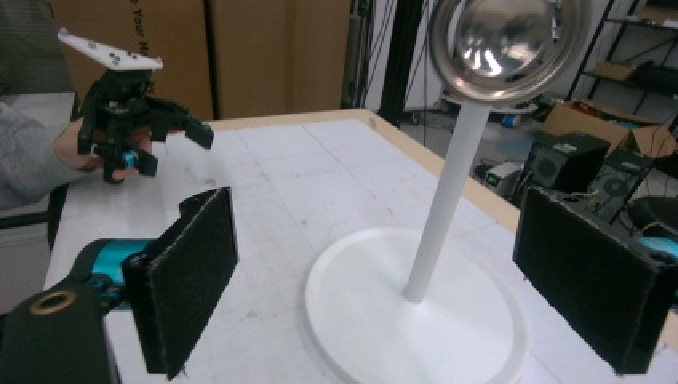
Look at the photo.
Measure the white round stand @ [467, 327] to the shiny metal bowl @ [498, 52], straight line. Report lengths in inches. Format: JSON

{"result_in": 9.0}

